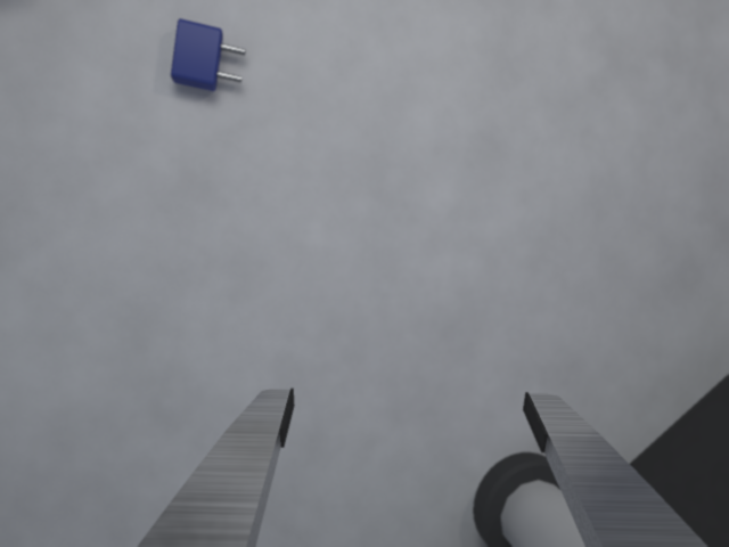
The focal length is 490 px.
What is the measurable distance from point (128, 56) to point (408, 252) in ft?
0.785

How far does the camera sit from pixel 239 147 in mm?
348

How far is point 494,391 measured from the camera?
1.330ft

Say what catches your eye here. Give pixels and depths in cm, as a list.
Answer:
- charger (199,56): 32.5 cm

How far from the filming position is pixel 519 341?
0.408 meters

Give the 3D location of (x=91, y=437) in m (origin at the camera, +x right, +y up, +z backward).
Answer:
(-0.189, -0.113, -0.338)

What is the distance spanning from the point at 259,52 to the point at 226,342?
0.209 metres

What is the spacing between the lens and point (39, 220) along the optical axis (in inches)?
12.71

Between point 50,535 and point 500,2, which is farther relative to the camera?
point 500,2

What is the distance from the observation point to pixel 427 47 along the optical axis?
1.230 feet

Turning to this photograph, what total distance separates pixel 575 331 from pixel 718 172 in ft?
0.656

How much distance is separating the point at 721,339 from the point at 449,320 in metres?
0.273

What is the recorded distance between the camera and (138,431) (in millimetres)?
345

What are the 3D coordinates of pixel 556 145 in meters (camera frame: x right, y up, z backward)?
(0.159, 0.106, -0.404)

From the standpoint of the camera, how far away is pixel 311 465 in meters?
0.374

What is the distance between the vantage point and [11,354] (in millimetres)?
324

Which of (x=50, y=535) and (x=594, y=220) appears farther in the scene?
(x=594, y=220)

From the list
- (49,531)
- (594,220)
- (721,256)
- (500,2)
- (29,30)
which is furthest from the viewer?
(721,256)
